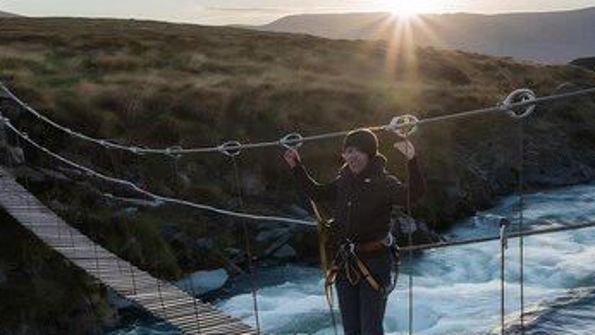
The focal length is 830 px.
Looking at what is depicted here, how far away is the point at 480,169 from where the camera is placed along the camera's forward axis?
27864mm

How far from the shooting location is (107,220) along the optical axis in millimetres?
18735

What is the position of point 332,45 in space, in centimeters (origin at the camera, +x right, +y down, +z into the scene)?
(212, -723, 4947)

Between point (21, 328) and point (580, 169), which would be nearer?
point (21, 328)

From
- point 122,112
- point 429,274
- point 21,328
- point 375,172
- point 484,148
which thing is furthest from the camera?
point 484,148

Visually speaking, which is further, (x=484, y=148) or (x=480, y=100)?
(x=480, y=100)

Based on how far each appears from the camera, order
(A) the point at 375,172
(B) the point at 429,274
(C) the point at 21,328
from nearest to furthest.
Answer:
(A) the point at 375,172 → (C) the point at 21,328 → (B) the point at 429,274

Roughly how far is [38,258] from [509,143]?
1873 cm

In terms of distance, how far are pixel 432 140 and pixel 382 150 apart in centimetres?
347

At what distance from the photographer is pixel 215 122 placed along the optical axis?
25386 mm

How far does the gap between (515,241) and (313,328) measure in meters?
8.43

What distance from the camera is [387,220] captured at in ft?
22.2

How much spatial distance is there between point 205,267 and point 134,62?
14832 mm

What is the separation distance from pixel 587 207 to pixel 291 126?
400 inches

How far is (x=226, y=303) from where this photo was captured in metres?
18.1

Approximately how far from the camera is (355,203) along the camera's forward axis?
21.9 feet

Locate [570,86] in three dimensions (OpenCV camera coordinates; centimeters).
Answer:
(1264, -376, 3776)

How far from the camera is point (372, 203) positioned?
6.61 m

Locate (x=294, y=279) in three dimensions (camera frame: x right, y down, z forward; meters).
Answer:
(-0.06, 2.68, 19.77)

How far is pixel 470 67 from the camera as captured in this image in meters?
47.4

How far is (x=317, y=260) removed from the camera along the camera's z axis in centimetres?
2094

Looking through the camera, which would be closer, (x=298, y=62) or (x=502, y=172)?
(x=502, y=172)

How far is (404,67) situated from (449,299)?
1040 inches
